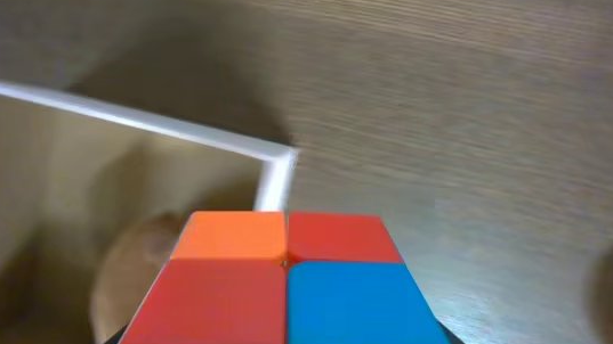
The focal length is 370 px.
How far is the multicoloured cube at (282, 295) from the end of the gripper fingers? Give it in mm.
31mm from the fingertips.
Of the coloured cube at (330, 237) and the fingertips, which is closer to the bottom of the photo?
The fingertips are nearer the bottom of the photo than the coloured cube at (330, 237).
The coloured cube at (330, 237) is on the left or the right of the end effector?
Right, no doubt.
